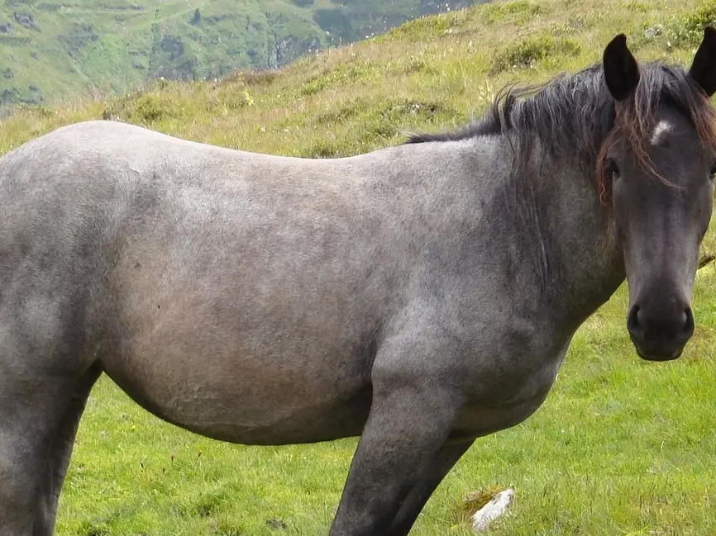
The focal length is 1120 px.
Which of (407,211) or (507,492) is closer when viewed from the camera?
(407,211)

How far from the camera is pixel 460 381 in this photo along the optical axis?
5.71m

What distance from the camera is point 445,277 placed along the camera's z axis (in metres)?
5.87

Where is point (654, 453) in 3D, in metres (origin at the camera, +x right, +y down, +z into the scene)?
(2.63, 1.65, 10.05)

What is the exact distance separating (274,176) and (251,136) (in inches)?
555

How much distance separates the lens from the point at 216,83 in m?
27.0

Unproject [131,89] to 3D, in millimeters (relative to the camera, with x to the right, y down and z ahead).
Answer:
(-5573, -4383, 27414)

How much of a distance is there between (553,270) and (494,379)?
653 mm

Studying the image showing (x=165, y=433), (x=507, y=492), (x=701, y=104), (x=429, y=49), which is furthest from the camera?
(x=429, y=49)

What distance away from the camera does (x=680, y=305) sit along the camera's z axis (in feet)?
17.2

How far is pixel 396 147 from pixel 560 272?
1.23m

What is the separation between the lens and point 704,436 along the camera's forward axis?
10.2 metres

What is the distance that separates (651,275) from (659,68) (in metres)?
1.08

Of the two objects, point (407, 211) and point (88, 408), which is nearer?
point (407, 211)

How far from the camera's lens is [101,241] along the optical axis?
6.25 meters

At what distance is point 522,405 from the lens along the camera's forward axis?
6024 millimetres

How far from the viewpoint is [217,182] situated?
6366mm

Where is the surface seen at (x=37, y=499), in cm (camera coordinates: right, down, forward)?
(-185, 133, 642)

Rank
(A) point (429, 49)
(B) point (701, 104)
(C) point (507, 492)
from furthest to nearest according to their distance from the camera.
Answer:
1. (A) point (429, 49)
2. (C) point (507, 492)
3. (B) point (701, 104)

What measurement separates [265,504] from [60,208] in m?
4.73

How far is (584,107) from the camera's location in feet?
19.3

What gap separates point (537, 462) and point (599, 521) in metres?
1.70
